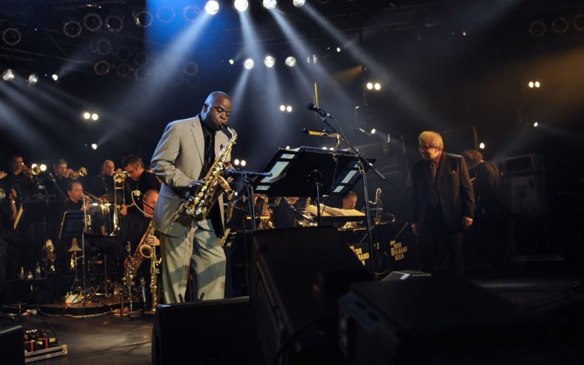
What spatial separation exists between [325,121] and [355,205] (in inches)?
236

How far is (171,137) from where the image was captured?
460 centimetres

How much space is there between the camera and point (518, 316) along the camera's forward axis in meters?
1.65

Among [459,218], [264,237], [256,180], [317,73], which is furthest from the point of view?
[317,73]

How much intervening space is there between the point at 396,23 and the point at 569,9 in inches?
138

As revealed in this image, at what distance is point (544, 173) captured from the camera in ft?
34.7

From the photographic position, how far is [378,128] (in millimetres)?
12953

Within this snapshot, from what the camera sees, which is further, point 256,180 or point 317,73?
point 317,73

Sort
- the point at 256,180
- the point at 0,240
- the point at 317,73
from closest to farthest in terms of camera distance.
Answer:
the point at 256,180 < the point at 0,240 < the point at 317,73

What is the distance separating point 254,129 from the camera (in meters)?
15.6

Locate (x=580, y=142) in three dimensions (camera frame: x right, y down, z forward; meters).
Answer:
(6.42, -0.88, 11.67)

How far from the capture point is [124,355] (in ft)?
15.3

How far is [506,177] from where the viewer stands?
11000 millimetres

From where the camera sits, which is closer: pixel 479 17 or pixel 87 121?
pixel 479 17

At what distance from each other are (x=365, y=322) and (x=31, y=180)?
415 inches

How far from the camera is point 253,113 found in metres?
15.3

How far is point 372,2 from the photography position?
10.8 m

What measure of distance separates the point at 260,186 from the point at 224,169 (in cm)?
41

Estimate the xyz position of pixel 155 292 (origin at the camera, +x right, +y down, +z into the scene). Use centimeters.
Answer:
(-194, 157, 748)

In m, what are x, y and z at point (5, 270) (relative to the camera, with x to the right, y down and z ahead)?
(-5.21, 1.59, 9.55)

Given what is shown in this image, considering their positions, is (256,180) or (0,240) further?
(0,240)

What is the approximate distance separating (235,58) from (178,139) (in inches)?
341

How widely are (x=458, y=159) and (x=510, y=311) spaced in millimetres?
4916
